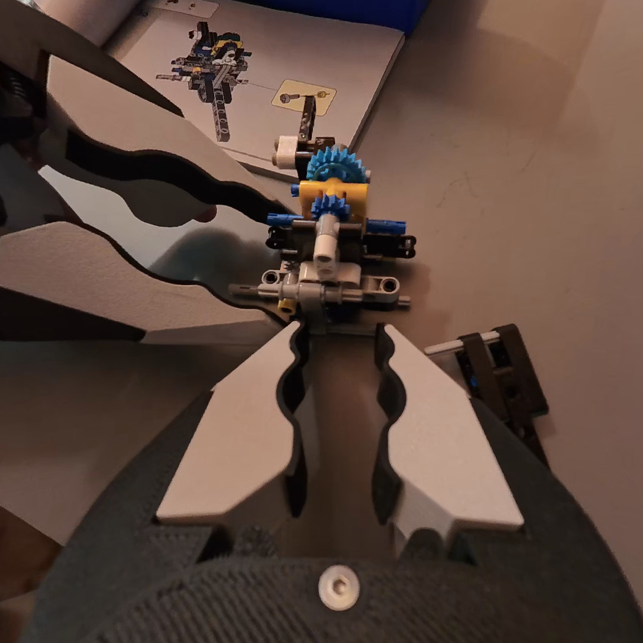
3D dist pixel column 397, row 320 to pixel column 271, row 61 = 0.192 m
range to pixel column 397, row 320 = 0.161 m
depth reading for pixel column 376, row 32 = 0.234 m
